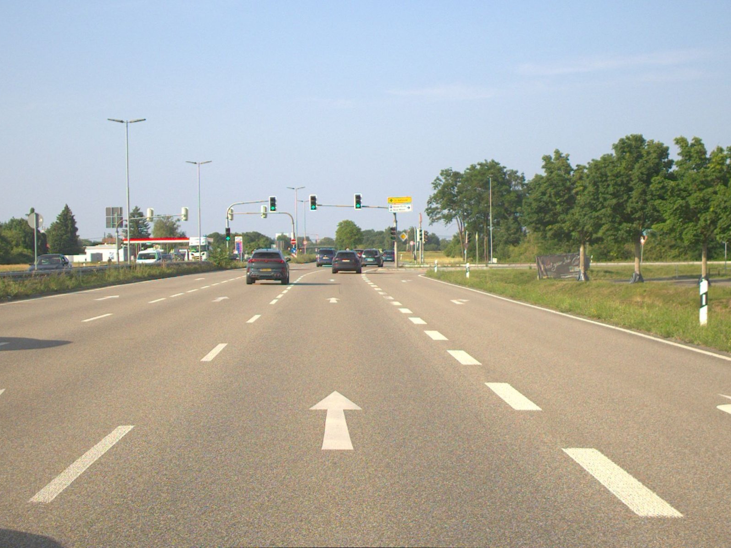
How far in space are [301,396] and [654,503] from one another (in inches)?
275

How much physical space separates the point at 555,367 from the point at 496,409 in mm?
5410

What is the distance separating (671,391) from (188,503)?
348 inches

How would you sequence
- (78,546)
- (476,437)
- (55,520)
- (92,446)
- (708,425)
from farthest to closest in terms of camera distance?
(708,425) > (476,437) > (92,446) > (55,520) > (78,546)

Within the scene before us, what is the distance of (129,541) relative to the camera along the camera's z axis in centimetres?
806

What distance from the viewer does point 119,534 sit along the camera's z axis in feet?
27.1

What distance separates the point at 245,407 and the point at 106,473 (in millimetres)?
4444

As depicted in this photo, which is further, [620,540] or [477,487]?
[477,487]

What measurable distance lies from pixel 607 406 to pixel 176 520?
7296 millimetres

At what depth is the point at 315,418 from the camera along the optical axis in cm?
1384

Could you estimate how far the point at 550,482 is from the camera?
33.5ft

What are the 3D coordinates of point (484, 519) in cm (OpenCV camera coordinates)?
(68, 138, 890)

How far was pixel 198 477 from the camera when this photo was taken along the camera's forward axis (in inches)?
408

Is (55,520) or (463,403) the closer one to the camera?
(55,520)

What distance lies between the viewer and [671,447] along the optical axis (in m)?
12.1

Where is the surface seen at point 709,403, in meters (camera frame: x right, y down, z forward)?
(3.46, 1.29, 15.80)

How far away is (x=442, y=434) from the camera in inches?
508

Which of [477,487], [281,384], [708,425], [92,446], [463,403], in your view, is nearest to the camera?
[477,487]

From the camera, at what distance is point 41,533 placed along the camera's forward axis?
27.0 ft

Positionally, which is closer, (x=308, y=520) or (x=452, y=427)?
(x=308, y=520)

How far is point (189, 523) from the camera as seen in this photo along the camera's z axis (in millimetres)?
8617

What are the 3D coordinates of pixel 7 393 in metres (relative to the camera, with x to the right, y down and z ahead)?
(-3.69, 1.23, 16.09)

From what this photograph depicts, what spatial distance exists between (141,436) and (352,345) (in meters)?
12.4
